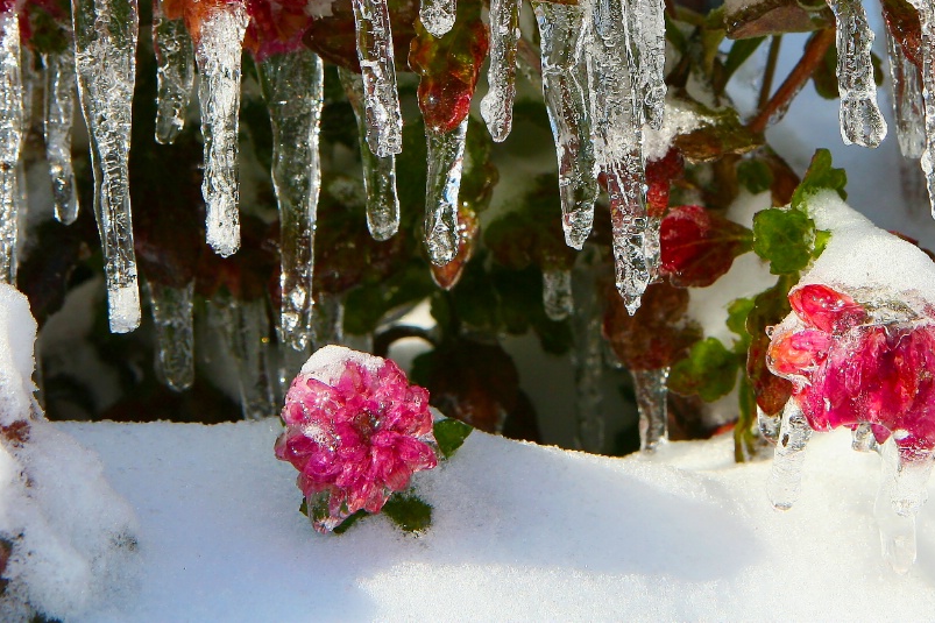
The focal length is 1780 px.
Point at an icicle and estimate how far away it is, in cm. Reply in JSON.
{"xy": [617, 124], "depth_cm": 44.4}
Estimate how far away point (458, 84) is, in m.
0.45
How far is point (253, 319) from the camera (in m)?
0.57
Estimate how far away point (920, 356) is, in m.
0.42
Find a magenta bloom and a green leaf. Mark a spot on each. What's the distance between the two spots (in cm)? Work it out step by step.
Magenta bloom: pixel (875, 367), depth ≈ 42.3 cm
Green leaf: pixel (786, 239), depth ≈ 46.7 cm
Offset in the image plane ≈ 3.2 cm
Depth offset = 46.7 - 42.3 = 4.4 cm
Total distance = sqrt(offset in the image plane^2 + depth offset^2) = sqrt(3.2^2 + 4.4^2) = 5.4 cm
